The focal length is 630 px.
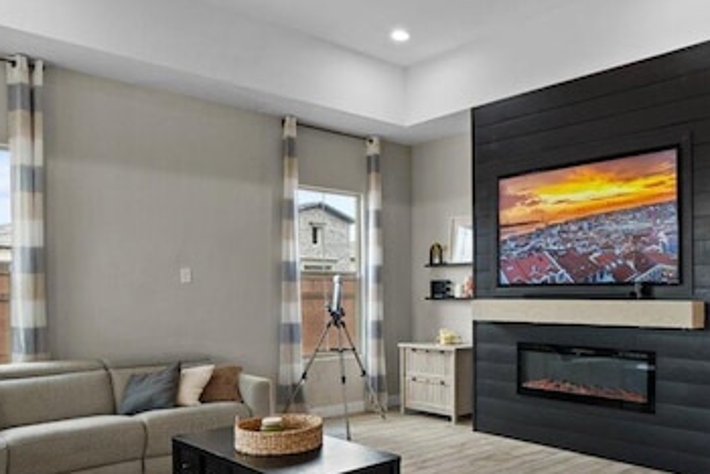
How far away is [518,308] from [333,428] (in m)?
2.21

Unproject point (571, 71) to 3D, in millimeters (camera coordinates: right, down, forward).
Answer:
(1766, -1340, 5044)

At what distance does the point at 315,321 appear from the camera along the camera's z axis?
6811 millimetres

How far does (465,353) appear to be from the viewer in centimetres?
631

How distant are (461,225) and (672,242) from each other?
2.85 metres

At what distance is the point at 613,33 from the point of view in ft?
15.6

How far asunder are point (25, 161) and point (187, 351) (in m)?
1.93

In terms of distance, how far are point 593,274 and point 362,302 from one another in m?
2.95

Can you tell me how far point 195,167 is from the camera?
6053 mm

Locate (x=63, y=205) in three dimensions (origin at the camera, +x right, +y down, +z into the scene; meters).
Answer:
(-2.19, -0.21, 5.35)

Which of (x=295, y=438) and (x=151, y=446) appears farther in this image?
(x=151, y=446)

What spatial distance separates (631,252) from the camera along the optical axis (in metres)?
4.49

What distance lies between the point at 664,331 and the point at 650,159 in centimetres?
127

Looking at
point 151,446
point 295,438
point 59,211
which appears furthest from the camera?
point 59,211

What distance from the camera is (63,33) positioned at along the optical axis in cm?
487

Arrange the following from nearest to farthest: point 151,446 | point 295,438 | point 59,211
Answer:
point 295,438, point 151,446, point 59,211

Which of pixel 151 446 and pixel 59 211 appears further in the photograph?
pixel 59 211

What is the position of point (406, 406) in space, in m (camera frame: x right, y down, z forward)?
(0.58, 1.85, 6.72)

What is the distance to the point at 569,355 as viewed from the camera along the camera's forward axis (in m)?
4.93

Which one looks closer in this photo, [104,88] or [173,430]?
[173,430]

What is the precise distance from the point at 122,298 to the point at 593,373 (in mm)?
3897

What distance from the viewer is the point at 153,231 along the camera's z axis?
5759 millimetres

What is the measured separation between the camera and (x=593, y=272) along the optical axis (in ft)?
15.6
